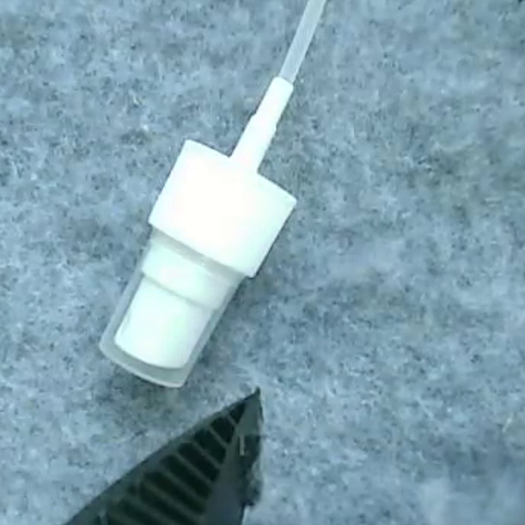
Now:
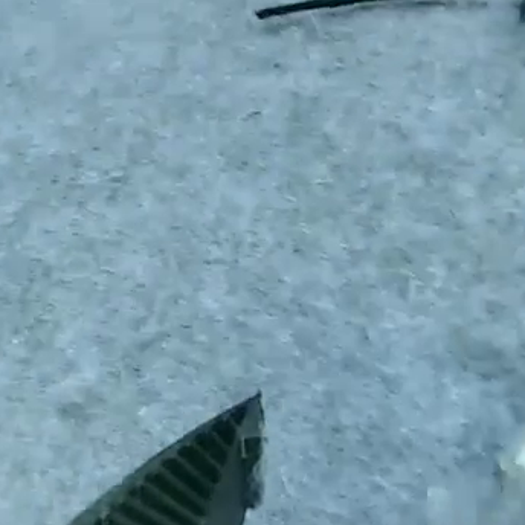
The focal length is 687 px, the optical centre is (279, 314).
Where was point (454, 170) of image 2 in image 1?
[39, 32]
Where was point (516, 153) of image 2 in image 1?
[100, 9]
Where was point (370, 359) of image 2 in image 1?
out of view
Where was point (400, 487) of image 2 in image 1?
[30, 386]
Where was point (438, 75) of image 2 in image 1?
out of view
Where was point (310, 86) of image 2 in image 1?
out of view
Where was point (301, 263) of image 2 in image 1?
out of view
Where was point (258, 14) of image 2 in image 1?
out of view
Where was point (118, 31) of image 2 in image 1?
out of view
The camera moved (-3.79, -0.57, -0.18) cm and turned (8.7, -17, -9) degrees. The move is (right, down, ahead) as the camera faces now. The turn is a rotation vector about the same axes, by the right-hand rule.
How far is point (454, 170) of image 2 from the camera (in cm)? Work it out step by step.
Same point in image 1: (39, 32)
Lens distortion: small
Corrected for the turn = (39, 32) rotated by (-8.7, 17, 9) degrees = (292, 142)
Parallax in x = 292 − 454 = -162 px
Pixels from centre = 292 − 279 = 13 px
Depth = (focal length × move right − pixels from centre × move ahead) / parallax = (687 × (-3.79) − 13 × (-0.18)) / (-162) = (-2603.73 − (-2.34)) / (-162) = -2601.39 / (-162) = 16.1 cm
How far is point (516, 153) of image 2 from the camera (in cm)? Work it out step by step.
Same point in image 1: (100, 9)
Lens distortion: small
Corrected for the turn = (100, 9) rotated by (-8.7, 17, 9) degrees = (349, 125)
Parallax in x = 349 − 516 = -167 px
Pixels from centre = 349 − 279 = 70 px
Depth = (focal length × move right − pixels from centre × move ahead) / parallax = (687 × (-3.79) − 70 × (-0.18)) / (-167) = (-2603.73 − (-12.6)) / (-167) = -2591.13 / (-167) = 15.5 cm
